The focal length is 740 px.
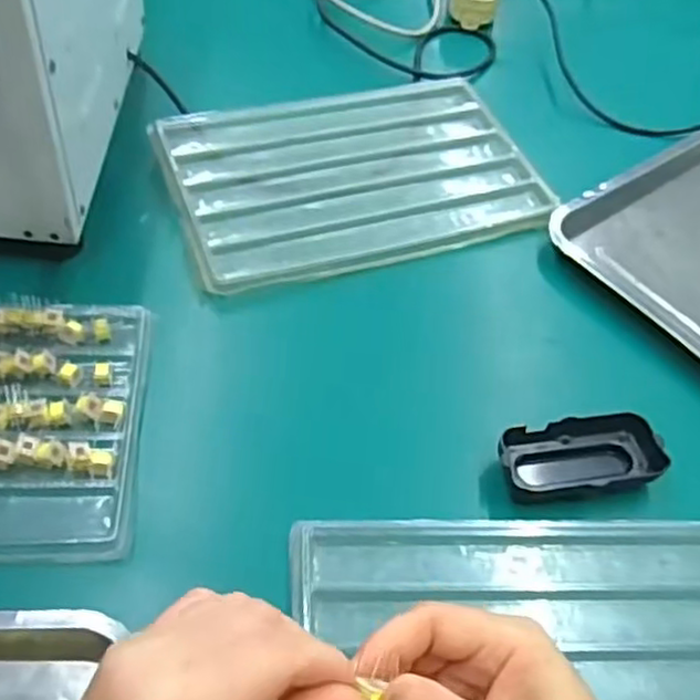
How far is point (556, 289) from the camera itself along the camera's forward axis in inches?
25.17

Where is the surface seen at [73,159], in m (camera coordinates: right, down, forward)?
(-0.204, -0.138, 0.557)

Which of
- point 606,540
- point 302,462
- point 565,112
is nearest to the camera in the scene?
point 606,540

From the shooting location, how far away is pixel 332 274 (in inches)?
24.49

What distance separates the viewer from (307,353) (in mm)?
624

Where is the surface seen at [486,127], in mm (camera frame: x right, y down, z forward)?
(129, -210, 748)

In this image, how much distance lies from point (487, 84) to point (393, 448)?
1.379ft

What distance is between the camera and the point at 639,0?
97.3 centimetres

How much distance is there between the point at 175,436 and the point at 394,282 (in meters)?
0.22

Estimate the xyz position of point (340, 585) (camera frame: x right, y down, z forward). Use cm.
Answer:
(-0.6, 14.3, 43.5)

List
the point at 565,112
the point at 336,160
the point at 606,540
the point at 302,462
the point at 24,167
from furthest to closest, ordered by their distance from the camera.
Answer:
1. the point at 565,112
2. the point at 336,160
3. the point at 302,462
4. the point at 24,167
5. the point at 606,540

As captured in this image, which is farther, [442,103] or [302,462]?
[442,103]

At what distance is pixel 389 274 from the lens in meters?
0.64

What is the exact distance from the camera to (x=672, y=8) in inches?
38.33

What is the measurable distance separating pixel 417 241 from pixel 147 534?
1.087ft

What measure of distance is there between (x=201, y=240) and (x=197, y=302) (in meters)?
0.05

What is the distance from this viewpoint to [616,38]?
37.07 inches

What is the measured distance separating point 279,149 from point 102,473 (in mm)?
367

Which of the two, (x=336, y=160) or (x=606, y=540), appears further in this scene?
(x=336, y=160)

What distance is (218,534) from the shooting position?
593 mm

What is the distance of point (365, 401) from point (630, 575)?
0.865 ft

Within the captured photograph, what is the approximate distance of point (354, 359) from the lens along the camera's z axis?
2.091 ft
